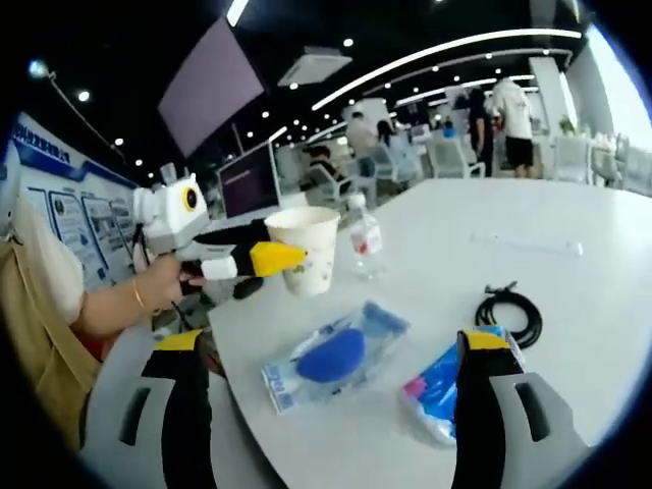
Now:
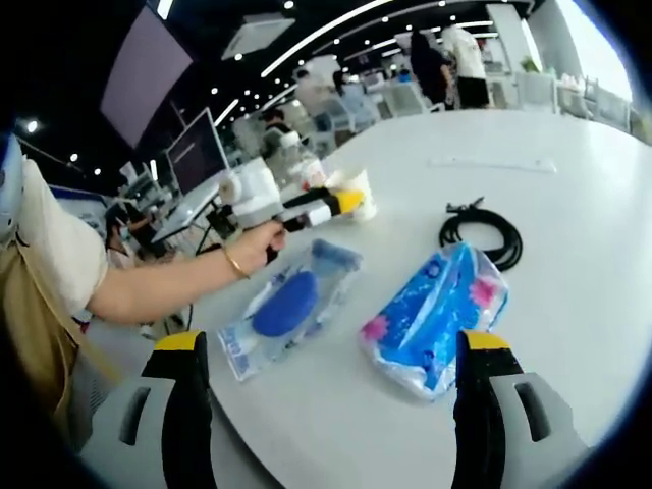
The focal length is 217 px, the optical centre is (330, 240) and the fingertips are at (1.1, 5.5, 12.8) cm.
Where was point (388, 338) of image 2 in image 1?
[426, 397]
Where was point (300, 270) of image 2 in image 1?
[349, 326]
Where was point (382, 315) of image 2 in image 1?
[422, 377]
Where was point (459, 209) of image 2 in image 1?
[496, 291]
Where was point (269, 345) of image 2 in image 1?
[314, 389]
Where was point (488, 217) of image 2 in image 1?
[518, 300]
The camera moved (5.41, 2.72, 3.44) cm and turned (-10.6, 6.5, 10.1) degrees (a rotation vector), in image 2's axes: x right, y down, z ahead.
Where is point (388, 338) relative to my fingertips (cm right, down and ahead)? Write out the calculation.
Match in image 1: (426, 397)
Lens distortion: too large to triangulate
Depth by eye ≈ 16.5 cm
Right of the camera ≈ 4.9 cm
Down from the camera ≈ 8.3 cm
From the fingertips = (right, down, depth) - fingertips = (4.9, 8.3, 16.5) - (1.1, 5.5, 12.8) = (3.8, 2.8, 3.7) cm
Between the fingers? no
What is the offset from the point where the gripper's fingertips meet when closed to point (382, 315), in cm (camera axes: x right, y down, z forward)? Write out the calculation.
Match in image 1: (422, 377)
Lens distortion: too large to triangulate
Depth by eye ≈ 20.3 cm
Right of the camera ≈ 5.2 cm
Down from the camera ≈ 7.5 cm
From the fingertips = (right, down, depth) - fingertips = (5.2, 7.5, 20.3) - (1.1, 5.5, 12.8) = (4.1, 2.0, 7.5) cm
Between the fingers? no
